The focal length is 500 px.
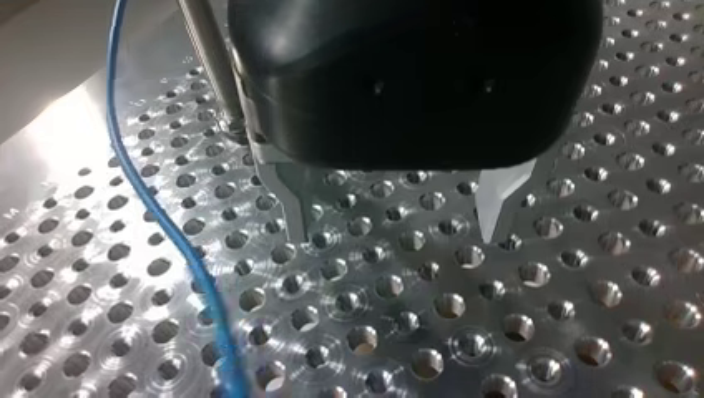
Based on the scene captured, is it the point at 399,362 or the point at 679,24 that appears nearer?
the point at 399,362

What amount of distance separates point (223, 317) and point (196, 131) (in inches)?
4.13

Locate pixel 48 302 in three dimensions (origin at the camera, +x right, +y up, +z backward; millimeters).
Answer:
(-108, -31, -177)

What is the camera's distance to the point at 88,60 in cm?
29.6

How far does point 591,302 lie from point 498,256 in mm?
30

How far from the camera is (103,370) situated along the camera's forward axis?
0.16m

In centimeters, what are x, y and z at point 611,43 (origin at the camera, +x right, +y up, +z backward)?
(11.8, 7.9, -23.5)

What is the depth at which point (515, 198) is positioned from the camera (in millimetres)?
141

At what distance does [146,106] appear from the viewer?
25.3 centimetres

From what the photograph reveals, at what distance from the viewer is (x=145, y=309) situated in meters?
0.17

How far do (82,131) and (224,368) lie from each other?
0.16 metres

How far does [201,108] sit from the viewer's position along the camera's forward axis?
9.65 inches

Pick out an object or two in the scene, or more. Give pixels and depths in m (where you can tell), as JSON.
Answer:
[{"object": "shiny perforated metal table", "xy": [540, 330], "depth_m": 0.144}, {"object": "slim metal post", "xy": [208, 57], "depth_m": 0.202}, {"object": "thin blue cable", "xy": [188, 256]}]

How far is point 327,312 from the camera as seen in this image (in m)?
0.16

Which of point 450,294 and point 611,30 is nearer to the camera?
point 450,294

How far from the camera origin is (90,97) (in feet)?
0.88

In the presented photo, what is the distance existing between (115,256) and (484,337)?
0.442 ft

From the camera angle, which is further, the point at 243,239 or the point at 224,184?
the point at 224,184
